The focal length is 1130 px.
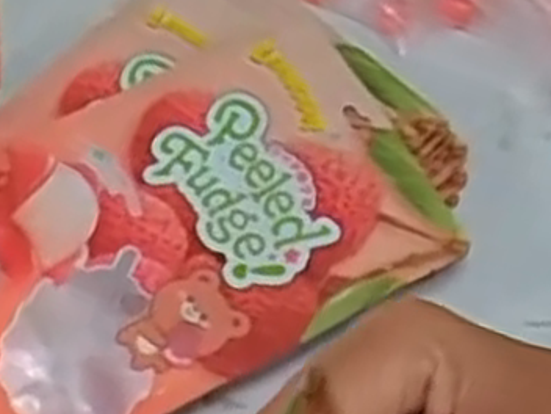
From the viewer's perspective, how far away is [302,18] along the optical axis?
593 millimetres

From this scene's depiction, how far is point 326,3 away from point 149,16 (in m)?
0.111

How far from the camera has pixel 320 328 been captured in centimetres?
48.2

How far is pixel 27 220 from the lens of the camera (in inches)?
20.27

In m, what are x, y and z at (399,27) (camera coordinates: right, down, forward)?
(0.069, -0.099, 0.633)

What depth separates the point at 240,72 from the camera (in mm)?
545

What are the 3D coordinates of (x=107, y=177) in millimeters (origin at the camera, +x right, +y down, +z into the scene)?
(-77, -13, 525)

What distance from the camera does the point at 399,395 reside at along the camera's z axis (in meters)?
0.288

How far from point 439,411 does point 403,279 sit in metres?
0.199

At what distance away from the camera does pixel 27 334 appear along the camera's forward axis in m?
0.492

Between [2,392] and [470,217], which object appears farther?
[470,217]

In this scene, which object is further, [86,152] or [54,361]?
[86,152]

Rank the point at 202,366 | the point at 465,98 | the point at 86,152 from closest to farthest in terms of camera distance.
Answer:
the point at 202,366
the point at 86,152
the point at 465,98

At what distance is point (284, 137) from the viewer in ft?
1.719

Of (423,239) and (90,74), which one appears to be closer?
(423,239)

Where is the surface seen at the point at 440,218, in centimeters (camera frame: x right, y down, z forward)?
(7.5, 0.5, 50.8)

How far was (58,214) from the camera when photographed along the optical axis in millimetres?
515

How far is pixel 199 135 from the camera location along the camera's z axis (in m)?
0.536

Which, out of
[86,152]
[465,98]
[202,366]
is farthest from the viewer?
[465,98]

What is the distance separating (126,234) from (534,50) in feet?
0.757

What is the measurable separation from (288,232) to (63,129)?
0.124m

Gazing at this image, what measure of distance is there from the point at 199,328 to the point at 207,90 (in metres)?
0.124

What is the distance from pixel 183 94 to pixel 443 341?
0.279 metres
